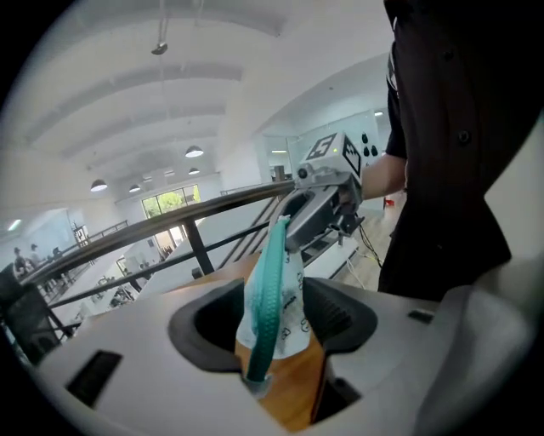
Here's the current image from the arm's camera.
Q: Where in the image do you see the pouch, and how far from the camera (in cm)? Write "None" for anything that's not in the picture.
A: x=276, y=286, 10 centimeters
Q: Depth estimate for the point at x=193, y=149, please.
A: About 297 centimeters
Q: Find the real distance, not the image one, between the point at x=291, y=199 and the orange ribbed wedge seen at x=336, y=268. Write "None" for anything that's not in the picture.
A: None
